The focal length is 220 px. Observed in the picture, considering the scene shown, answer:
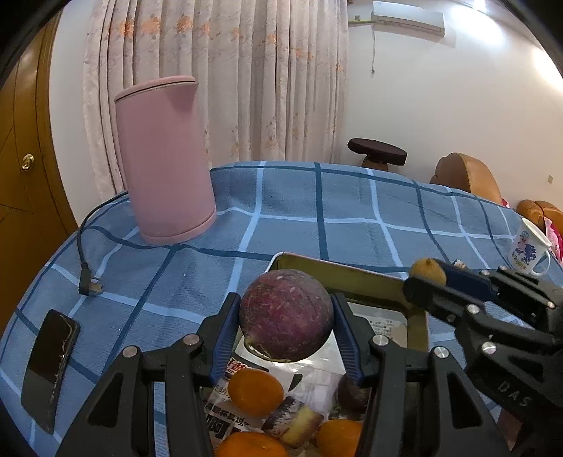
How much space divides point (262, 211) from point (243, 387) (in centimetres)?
28.7

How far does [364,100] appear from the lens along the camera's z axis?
6.537ft

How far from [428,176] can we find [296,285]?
2.734 m

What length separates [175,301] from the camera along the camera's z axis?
20.5 centimetres

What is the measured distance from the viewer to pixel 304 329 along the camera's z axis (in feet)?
0.289

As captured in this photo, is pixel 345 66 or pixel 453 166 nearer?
pixel 453 166

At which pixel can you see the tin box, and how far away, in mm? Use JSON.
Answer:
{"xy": [352, 272], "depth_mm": 195}

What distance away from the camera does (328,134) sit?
79.87 inches

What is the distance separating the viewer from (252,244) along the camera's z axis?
28.7 centimetres

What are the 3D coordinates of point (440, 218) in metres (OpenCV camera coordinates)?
(0.317, -0.048, 0.352)

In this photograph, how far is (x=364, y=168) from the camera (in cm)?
39.0

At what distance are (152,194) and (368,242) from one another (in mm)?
311

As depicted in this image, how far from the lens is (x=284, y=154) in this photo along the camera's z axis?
4.976ft

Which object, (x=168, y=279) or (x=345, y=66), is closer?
(x=168, y=279)

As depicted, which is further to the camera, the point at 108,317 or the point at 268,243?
the point at 268,243

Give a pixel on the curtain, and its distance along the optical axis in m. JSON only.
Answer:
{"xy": [225, 81], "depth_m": 0.874}

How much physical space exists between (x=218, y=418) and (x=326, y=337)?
4.32 inches

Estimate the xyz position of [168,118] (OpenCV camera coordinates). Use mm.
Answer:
(-136, -146, 198)

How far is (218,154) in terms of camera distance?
1095 mm
